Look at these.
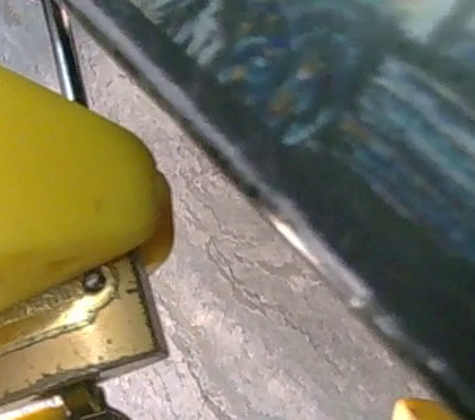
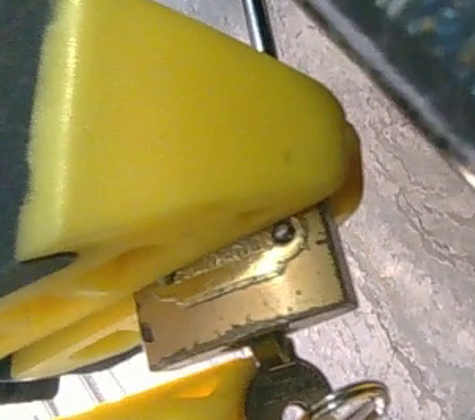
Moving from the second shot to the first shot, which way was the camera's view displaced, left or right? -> Right.
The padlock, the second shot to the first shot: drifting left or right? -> Left.
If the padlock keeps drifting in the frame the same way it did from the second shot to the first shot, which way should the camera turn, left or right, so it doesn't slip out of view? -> Left.
